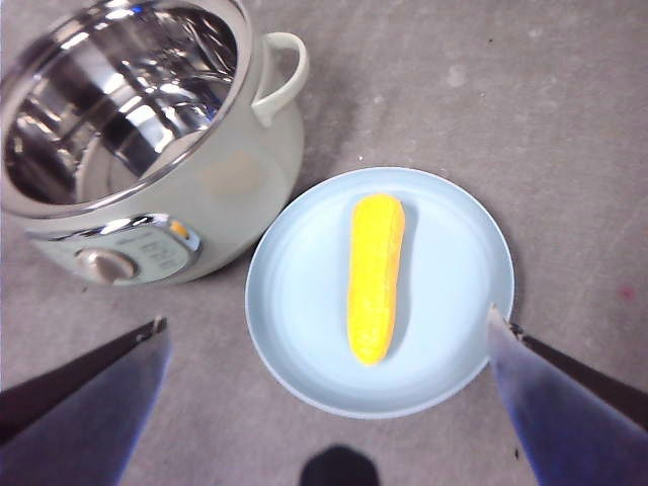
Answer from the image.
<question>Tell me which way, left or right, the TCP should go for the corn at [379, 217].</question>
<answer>right</answer>
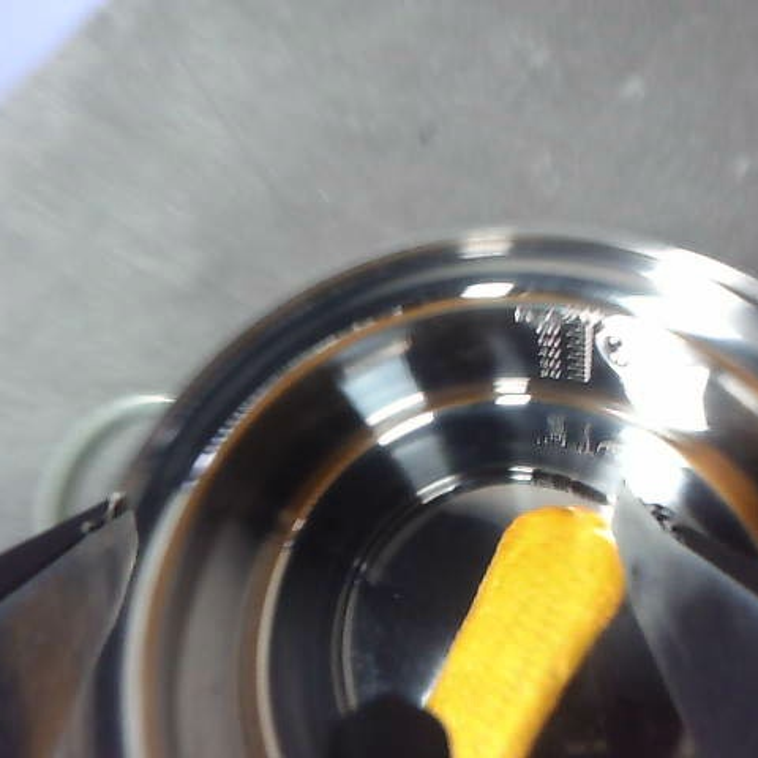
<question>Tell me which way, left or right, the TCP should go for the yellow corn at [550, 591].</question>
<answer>right</answer>
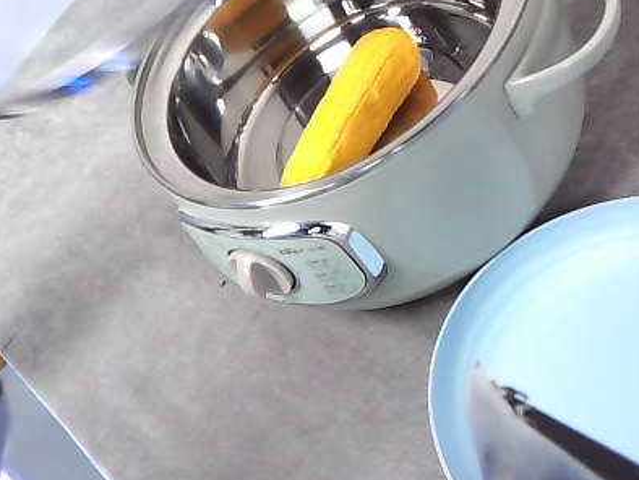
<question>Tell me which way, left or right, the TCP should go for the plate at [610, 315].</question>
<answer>right</answer>
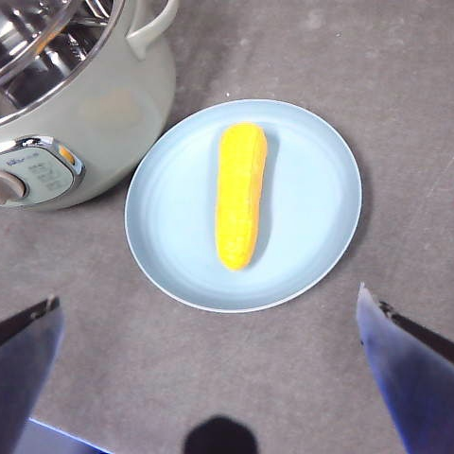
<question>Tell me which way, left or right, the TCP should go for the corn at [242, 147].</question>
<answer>right</answer>
